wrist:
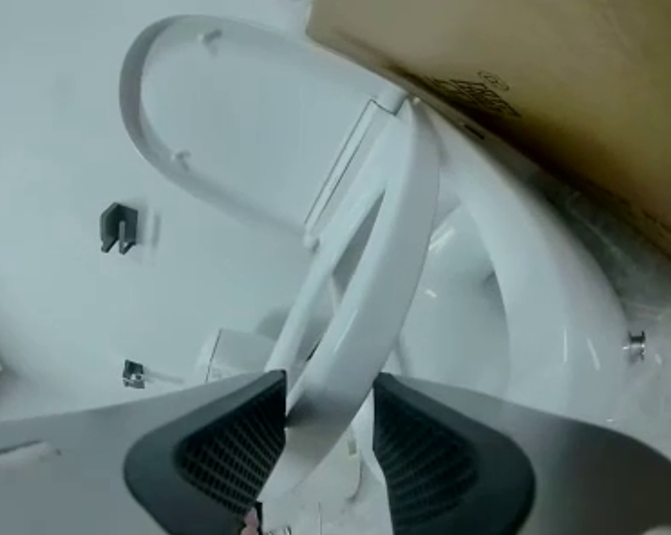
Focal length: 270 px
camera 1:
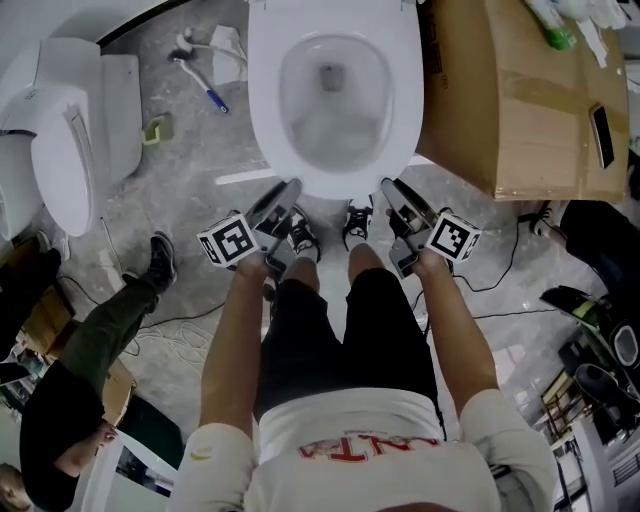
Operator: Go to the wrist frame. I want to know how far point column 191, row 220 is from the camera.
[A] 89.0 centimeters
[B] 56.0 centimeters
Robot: [A]
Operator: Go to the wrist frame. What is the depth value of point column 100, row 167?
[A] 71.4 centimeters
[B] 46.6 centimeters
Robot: [A]
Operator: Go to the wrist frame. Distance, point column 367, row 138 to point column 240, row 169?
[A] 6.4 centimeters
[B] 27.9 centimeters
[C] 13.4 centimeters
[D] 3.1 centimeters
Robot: [B]
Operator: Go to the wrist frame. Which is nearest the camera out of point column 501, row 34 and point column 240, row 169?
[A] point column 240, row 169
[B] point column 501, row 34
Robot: [B]
